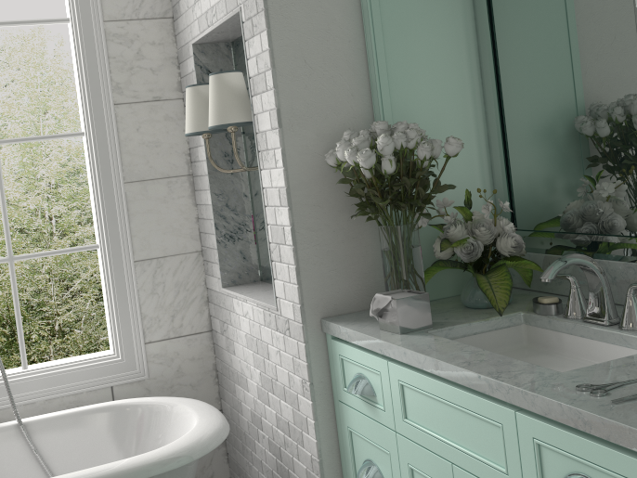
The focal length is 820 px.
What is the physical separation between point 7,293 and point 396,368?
6882mm

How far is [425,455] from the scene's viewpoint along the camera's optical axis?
7.56ft

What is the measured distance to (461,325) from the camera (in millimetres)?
2527

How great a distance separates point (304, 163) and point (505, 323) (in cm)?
83

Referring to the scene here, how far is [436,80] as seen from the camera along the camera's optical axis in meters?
2.91

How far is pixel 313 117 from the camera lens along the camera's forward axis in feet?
9.17

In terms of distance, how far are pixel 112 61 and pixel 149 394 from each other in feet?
5.08

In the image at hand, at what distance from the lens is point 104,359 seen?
12.3 ft

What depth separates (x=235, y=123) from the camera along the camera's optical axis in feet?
9.87

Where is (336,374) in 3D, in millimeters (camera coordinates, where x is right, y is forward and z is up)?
(59, 2799, -453)

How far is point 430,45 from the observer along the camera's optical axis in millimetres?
2896

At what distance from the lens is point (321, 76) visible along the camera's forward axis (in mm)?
2800

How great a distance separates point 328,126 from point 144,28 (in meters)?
1.38

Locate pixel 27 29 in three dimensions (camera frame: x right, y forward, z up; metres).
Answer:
(-3.02, 8.29, 2.17)

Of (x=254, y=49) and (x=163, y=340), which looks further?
(x=163, y=340)

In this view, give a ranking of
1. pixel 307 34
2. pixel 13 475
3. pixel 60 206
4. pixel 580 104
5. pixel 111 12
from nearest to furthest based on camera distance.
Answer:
pixel 580 104
pixel 307 34
pixel 13 475
pixel 111 12
pixel 60 206

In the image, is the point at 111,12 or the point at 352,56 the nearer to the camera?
the point at 352,56

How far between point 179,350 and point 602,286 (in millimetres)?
2161

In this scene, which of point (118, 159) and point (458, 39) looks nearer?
point (458, 39)

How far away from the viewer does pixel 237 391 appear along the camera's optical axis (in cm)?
369

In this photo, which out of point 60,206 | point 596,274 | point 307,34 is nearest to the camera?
point 596,274

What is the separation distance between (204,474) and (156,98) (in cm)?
180

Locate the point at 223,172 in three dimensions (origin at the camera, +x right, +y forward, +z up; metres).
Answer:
(-0.40, 3.43, 0.28)
